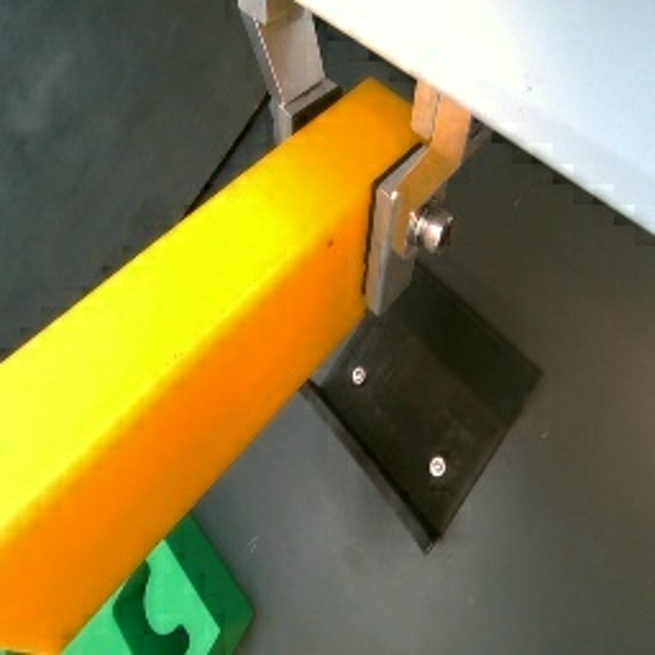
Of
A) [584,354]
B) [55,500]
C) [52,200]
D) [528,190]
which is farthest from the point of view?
[52,200]

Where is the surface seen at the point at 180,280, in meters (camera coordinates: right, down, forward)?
(-0.037, -0.010, 0.107)

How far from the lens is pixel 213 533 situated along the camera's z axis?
33.0 centimetres

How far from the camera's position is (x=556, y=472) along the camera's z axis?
26.0cm

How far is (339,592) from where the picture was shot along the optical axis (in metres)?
0.288

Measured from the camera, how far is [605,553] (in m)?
0.242

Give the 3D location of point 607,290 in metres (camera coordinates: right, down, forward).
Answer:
(0.199, -0.021, 0.274)

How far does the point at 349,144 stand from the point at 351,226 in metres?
0.024

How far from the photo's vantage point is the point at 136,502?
10.6 centimetres

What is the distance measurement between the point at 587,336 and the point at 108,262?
419 mm

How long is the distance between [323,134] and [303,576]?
25.0 cm

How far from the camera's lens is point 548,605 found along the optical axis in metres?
0.245

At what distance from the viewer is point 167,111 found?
1.272 feet

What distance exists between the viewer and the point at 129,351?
9.8 centimetres

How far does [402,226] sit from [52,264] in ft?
1.278

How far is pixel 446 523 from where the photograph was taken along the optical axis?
26.9cm

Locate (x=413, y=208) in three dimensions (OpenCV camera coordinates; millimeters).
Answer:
(28, -28, 121)

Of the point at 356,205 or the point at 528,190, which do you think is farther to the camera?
the point at 528,190

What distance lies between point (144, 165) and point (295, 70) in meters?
0.311

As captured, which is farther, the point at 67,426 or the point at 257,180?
the point at 257,180

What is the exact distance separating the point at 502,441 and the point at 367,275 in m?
0.187

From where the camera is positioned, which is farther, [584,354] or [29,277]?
[29,277]

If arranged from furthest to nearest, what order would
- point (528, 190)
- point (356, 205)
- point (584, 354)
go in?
point (528, 190) → point (584, 354) → point (356, 205)
